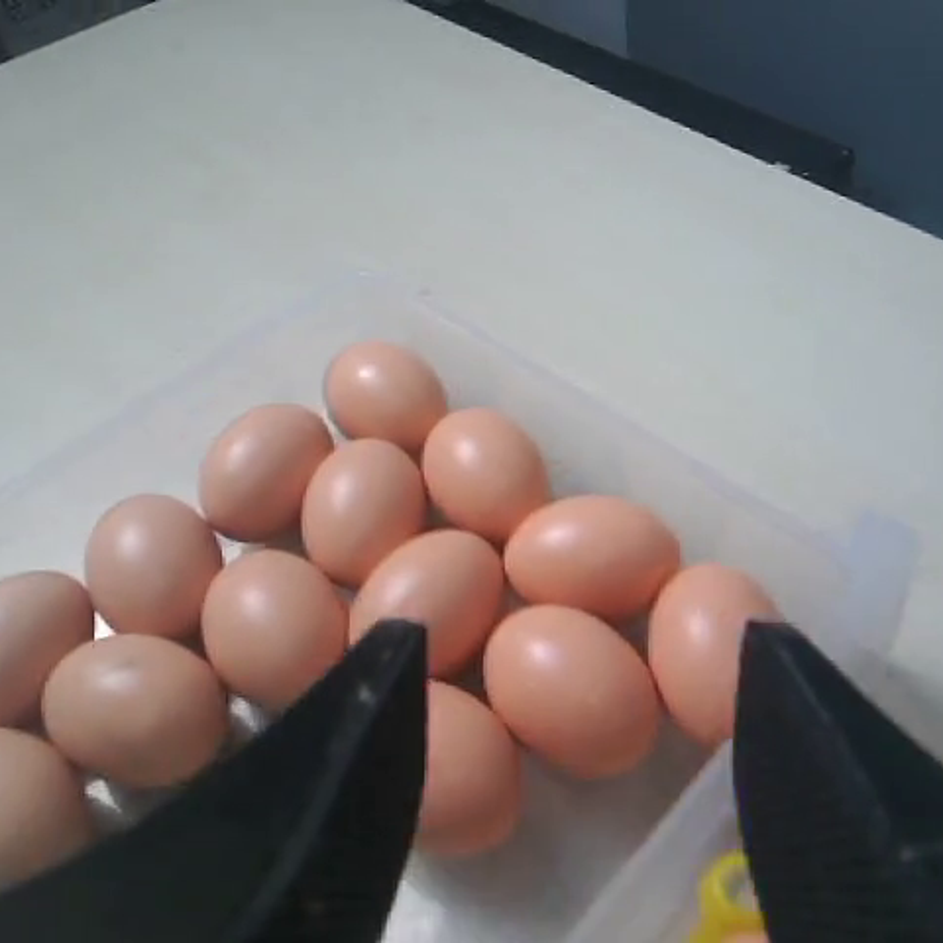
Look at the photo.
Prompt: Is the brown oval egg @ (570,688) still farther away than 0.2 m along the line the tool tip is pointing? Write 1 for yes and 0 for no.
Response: 0

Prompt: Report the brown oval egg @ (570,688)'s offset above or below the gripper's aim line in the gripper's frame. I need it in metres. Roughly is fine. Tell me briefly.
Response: 0.09 m down.

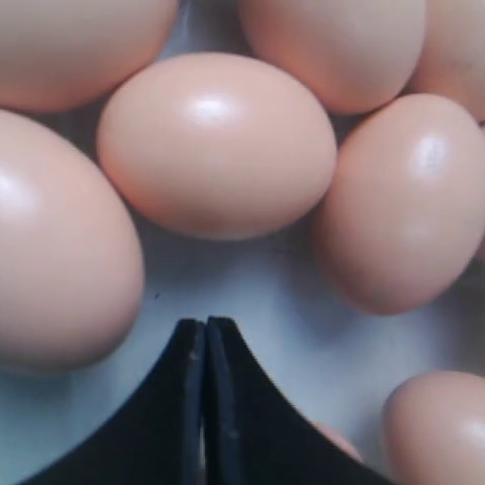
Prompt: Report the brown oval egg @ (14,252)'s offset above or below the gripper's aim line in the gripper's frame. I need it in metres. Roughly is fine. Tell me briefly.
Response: 0.04 m up.

